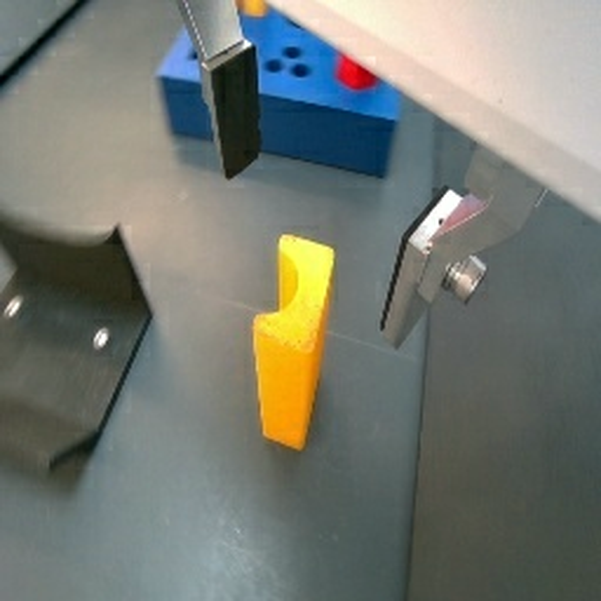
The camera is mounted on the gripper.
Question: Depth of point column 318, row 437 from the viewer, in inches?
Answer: ~9.7 inches.

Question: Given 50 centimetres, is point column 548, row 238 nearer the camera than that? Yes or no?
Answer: Yes.

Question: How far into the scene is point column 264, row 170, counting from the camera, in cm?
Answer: ~36.2 centimetres.

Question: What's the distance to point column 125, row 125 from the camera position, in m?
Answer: ~0.390 metres.

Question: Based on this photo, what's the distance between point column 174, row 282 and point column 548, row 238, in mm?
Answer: ~269 millimetres.

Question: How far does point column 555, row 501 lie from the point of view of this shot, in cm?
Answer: ~16.9 centimetres.

